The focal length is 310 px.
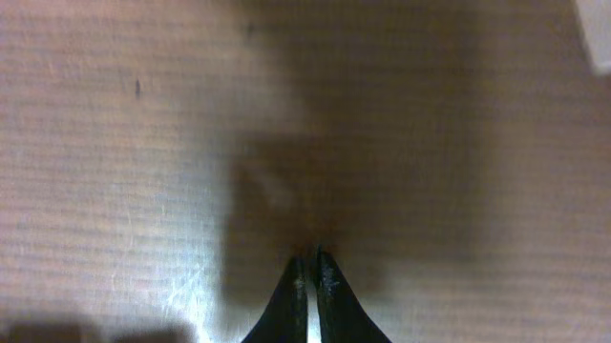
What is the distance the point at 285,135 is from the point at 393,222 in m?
0.04

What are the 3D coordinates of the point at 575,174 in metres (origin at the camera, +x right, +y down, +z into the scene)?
(0.086, 0.002, 0.097)

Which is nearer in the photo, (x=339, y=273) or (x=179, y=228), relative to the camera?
(x=339, y=273)

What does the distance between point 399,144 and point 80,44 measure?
0.332 feet

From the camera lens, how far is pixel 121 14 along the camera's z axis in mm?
92

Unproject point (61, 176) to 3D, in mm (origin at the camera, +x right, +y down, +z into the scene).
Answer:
(-75, 2, 95)

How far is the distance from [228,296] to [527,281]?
97mm

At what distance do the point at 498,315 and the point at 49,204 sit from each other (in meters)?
0.15

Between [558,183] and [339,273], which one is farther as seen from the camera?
[558,183]

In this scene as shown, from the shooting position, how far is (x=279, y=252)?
98 mm

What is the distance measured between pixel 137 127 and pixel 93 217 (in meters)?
0.03

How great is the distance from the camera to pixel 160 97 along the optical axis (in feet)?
0.31

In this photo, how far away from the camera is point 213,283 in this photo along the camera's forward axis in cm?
9.9

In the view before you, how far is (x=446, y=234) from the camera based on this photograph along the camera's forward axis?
98 millimetres

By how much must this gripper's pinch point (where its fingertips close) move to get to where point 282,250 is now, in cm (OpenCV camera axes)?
(-0.6, -0.9, 0.3)

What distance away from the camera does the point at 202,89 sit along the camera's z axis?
0.09 meters

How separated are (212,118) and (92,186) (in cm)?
4.3

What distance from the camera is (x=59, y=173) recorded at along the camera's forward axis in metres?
0.10

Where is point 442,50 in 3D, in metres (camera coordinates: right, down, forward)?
(0.042, -0.036, 0.093)

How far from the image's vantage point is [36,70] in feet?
0.30

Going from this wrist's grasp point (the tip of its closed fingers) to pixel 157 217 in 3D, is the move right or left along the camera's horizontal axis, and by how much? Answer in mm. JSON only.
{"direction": "left", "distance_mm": 45}

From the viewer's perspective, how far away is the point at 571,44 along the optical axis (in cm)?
9.3

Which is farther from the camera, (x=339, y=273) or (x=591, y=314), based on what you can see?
(x=591, y=314)

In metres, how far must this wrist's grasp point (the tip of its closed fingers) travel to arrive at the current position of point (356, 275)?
0.02
